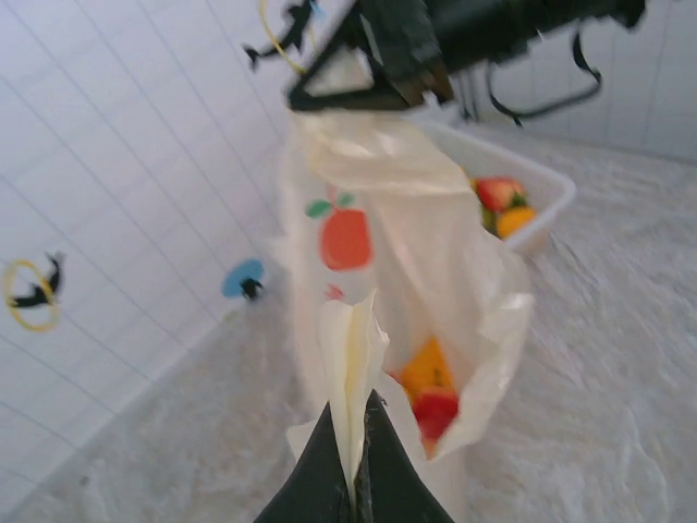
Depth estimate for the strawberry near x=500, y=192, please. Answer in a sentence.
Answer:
From where the picture was taken, the strawberry near x=500, y=192 is about 60.9 cm away.
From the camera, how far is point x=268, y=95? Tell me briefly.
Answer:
The camera depth at point x=268, y=95 is 68.7 cm.
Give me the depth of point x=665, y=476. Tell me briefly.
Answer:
Point x=665, y=476 has a depth from the camera of 39.9 cm.
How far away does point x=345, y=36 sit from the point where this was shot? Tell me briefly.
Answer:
Point x=345, y=36 lies at roughly 25.8 cm from the camera.
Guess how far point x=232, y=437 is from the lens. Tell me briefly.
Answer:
Looking through the camera, point x=232, y=437 is about 59.4 cm away.
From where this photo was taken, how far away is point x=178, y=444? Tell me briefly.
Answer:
The distance between the lens and point x=178, y=444 is 62.0 cm.
